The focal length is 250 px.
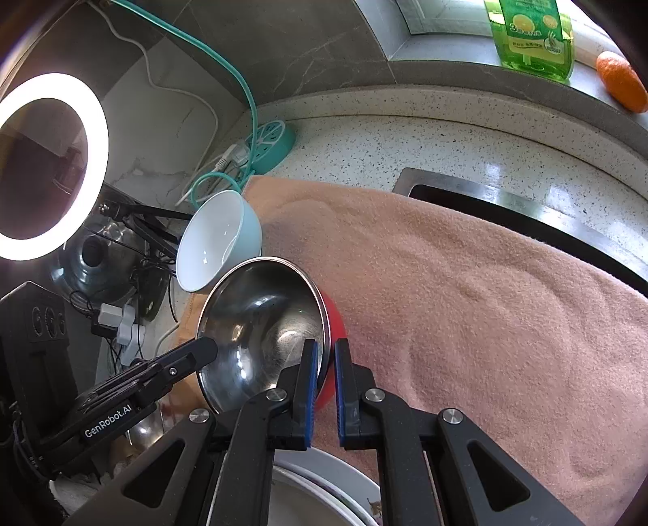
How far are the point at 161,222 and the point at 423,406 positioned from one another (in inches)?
20.26

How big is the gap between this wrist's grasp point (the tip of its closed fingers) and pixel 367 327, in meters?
0.058

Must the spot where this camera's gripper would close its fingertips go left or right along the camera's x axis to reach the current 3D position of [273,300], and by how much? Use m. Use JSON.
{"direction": "left", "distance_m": 0.039}

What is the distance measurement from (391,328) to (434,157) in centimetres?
19.8

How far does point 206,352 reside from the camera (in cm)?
15.6

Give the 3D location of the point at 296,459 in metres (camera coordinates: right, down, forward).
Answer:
(-0.020, 0.124, 0.142)

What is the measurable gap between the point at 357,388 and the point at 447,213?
0.504 feet

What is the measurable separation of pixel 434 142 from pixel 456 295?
0.195 m

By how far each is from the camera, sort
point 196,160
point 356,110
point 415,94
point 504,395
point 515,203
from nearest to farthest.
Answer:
point 504,395
point 515,203
point 415,94
point 356,110
point 196,160

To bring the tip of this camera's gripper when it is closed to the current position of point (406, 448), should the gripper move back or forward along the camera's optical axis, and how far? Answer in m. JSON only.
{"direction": "back", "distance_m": 0.075}

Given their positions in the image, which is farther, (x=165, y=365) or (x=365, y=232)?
(x=365, y=232)

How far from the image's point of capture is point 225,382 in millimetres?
161

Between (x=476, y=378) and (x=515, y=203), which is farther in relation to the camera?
(x=515, y=203)

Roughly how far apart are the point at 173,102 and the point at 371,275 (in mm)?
481

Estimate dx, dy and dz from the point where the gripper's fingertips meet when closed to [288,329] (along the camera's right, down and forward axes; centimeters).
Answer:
(-2.8, -0.2, 4.5)

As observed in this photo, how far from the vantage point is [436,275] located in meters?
0.167

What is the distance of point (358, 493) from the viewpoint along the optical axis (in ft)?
0.384

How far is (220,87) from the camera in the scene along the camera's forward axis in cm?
36.7

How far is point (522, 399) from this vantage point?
10.8cm

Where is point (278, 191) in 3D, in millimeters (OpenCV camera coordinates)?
(-56, -107, 282)

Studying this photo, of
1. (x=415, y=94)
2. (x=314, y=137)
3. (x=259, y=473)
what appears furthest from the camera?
(x=314, y=137)

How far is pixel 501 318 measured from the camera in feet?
0.438

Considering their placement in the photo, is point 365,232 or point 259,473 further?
point 365,232

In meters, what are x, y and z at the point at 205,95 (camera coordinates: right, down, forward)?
(-0.239, -0.372, 0.354)

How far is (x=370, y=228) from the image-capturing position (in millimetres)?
206

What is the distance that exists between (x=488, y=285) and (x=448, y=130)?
20.9 centimetres

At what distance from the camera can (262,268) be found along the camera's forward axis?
0.166m
